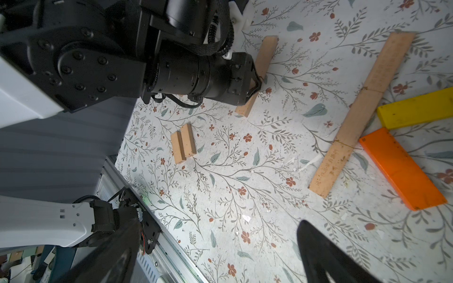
(1) From the wrist camera's view, on which side of the gripper, left or right, could another object sit without sharing the orange block seen at column 390, row 160's side?
Solution: left
(2) With columns numbered from the right edge, is the column shift that would bring the orange block seen at column 390, row 160 to the centre positive or negative?
Solution: positive
